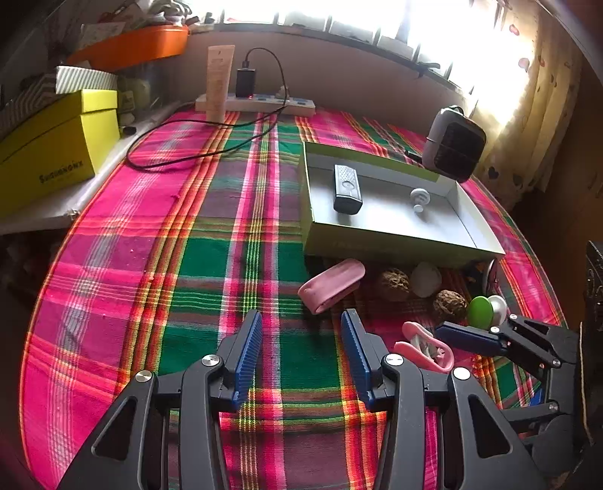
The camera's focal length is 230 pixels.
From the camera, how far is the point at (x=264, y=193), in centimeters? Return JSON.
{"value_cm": 22.5}
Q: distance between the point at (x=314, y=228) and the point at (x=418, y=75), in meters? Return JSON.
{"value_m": 0.689}
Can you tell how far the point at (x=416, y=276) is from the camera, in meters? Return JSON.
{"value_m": 0.178}
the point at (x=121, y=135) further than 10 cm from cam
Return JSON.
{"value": true}
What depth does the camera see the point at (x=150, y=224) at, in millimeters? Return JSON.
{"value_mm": 177}
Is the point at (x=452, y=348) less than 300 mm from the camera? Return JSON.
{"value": true}
